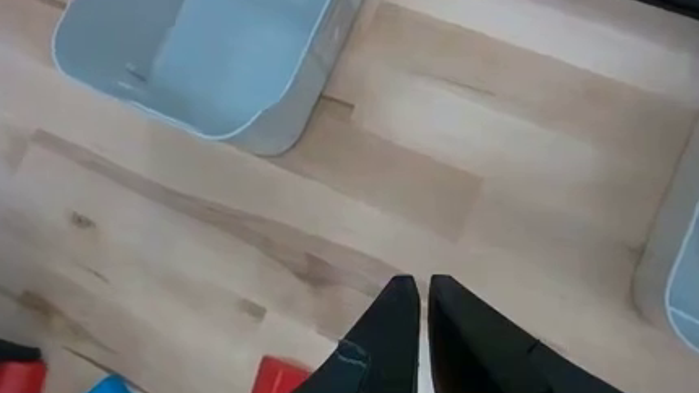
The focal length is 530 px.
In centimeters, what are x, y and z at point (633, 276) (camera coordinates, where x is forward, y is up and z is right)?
(29.6, -4.7, 16.6)

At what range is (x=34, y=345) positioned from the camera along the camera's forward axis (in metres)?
0.380

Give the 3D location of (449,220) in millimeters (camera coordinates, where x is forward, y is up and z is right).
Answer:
(326, -15, 63)

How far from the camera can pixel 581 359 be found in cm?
29.6

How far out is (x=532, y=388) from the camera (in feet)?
0.198

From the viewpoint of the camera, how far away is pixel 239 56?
37.5cm

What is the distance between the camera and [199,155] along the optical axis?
1.223ft

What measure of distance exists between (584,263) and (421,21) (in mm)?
186

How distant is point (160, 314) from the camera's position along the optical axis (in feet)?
1.186

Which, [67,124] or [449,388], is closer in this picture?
[449,388]

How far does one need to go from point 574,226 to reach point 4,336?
0.399 m

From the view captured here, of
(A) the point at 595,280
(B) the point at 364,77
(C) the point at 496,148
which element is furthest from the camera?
(B) the point at 364,77

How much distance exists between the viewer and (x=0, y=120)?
16.36 inches

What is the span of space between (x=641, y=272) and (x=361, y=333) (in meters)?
0.263

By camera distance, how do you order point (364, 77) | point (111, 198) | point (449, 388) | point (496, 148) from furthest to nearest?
point (111, 198)
point (364, 77)
point (496, 148)
point (449, 388)

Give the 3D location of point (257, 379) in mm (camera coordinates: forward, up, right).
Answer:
(337, -117, -58)

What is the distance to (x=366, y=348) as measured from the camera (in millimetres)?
72

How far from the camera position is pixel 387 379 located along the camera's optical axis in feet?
0.207

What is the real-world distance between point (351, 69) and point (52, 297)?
0.869ft

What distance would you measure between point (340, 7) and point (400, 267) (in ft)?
0.535

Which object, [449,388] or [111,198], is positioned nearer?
[449,388]

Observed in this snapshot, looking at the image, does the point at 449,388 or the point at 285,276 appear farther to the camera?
the point at 285,276

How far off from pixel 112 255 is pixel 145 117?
100 mm
